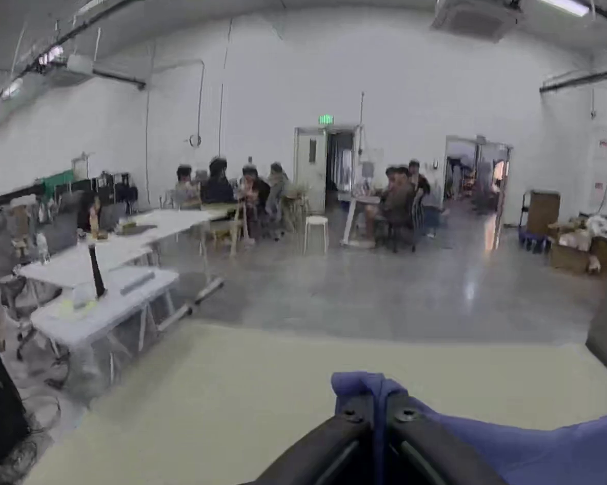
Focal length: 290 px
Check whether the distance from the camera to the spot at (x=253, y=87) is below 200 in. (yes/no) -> No.
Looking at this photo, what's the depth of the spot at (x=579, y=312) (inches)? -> 78.6
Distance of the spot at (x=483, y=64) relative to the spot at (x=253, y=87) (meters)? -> 5.477
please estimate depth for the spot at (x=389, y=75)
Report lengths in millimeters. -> 5787
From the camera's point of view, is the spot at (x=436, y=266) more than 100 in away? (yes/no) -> Yes.
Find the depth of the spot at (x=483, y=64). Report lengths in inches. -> 202.2
